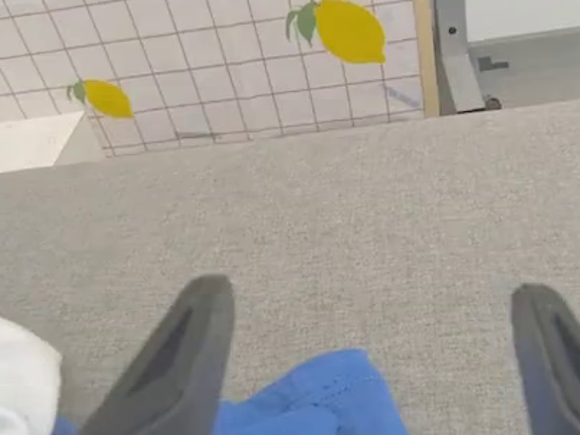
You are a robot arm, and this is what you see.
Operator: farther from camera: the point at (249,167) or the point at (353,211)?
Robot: Looks like the point at (249,167).
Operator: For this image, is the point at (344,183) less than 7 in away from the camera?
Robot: No
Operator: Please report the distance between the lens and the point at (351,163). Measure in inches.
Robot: Roughly 14.9 in.
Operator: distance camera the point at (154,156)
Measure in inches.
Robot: Maybe 16.8 in.
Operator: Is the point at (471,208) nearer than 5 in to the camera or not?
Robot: No
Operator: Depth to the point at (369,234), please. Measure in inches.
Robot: Looks like 12.7 in.
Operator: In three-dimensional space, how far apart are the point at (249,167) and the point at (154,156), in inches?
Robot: ~2.7 in
